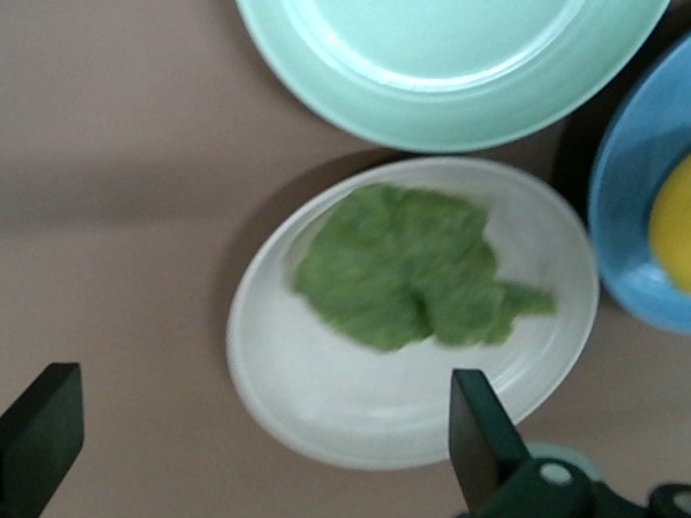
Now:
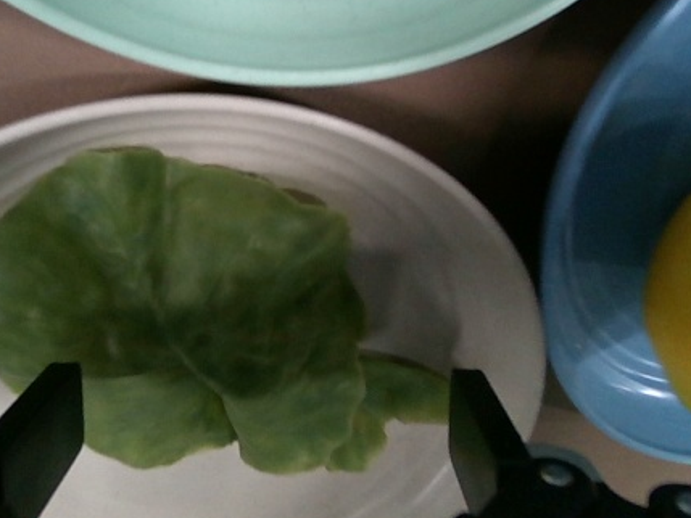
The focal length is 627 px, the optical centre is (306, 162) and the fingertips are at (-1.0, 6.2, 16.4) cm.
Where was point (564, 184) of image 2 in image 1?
[596, 181]
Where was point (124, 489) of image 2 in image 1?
[370, 368]
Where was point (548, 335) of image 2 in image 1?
[598, 264]
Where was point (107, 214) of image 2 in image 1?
[371, 217]
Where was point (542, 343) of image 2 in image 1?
[595, 269]
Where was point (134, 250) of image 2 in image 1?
[384, 233]
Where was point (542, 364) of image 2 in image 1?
[596, 280]
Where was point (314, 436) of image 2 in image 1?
[476, 325]
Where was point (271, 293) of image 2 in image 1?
[453, 248]
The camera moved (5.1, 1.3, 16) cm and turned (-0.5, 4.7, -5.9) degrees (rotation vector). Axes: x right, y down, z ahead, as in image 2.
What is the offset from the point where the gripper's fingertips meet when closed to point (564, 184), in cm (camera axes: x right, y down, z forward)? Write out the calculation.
Same point in image 1: (596, 181)
Lens distortion: small, but there's too little parallax to triangulate reliably
Depth by eye ≈ 15.5 cm
Right of the camera = (x - centre x) · depth / focal length = (564 - 306) · 15.5 / 627 = 6.4 cm
Down from the camera = (y - centre y) · depth / focal length = (184 - 162) · 15.5 / 627 = 0.5 cm
From the fingertips = (right, down, depth) - fingertips = (6.4, 0.5, 15.5) - (-1.0, 6.2, 16.4) = (7.4, -5.7, -0.9) cm
Between the fingers? no
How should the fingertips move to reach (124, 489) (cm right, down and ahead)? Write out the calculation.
Same point in image 1: (370, 368)
Lens distortion: small
Without the rotation = (370, 368) rotated by (0.5, -4.7, 5.9) degrees = (297, 364)
Shift in x = 297 - 124 = 173 px
Pixels from centre = 297 - 306 = -9 px
Depth = (focal length · move right - pixels from centre · move ahead) / shift = (627 · 5.1 - (-9) · 16) / 173 = (3197.7 - (-144)) / 173 = 3341.7 / 173 = 19.3 cm
Right of the camera = (x - centre x) · depth / focal length = (124 - 306) · 19.3 / 627 = -5.6 cm
Down from the camera = (y - centre y) · depth / focal length = (489 - 162) · 19.3 / 627 = 10.1 cm
From the fingertips = (right, down, depth) - fingertips = (-5.6, 10.1, 19.3) - (-1.0, 6.2, 16.4) = (-4.6, 3.9, 2.9) cm
Between the fingers? no
